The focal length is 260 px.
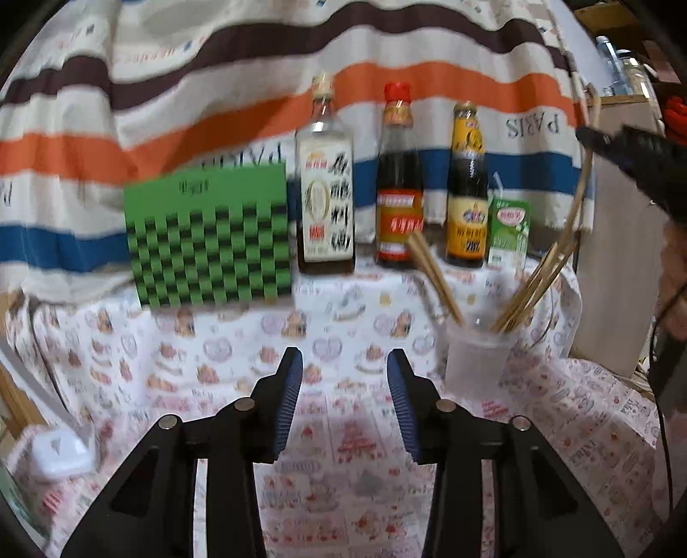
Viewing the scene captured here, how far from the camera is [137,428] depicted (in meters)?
0.23

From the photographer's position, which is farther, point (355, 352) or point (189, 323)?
point (355, 352)

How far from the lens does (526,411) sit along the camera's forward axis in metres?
0.24

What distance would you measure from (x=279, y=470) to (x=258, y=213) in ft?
0.80

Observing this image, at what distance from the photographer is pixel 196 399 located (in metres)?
0.29

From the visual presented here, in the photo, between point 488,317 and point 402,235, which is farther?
point 488,317

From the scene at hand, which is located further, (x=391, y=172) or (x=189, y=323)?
(x=391, y=172)

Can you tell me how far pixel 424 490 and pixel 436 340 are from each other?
0.21 meters

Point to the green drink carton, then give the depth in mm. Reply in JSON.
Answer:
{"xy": [509, 231], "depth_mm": 344}

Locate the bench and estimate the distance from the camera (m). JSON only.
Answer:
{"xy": [223, 343], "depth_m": 0.279}

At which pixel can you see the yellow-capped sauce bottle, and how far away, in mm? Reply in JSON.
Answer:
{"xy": [467, 189], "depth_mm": 310}

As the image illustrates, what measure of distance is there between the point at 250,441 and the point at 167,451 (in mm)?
26

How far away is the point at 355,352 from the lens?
323 millimetres

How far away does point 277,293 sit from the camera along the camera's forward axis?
0.842ft

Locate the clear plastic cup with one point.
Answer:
(475,356)

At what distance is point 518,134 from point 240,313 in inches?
20.19

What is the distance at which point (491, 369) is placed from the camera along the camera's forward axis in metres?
0.27

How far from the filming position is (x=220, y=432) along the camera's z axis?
0.06m

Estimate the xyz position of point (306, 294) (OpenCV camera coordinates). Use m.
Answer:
(-0.039, 0.009, 0.286)

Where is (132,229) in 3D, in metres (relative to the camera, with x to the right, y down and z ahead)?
(-0.211, -0.057, 0.199)

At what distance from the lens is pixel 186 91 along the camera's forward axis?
20.6 cm
